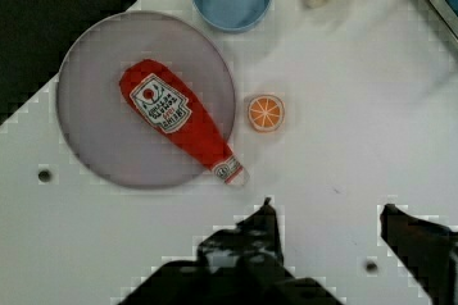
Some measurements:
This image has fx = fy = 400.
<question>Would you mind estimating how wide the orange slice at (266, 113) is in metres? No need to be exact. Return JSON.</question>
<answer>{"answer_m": 0.05}</answer>
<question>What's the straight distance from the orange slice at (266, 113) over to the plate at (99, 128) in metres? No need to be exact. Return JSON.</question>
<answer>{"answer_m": 0.23}</answer>
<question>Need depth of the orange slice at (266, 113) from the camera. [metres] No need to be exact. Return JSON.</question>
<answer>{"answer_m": 0.55}</answer>
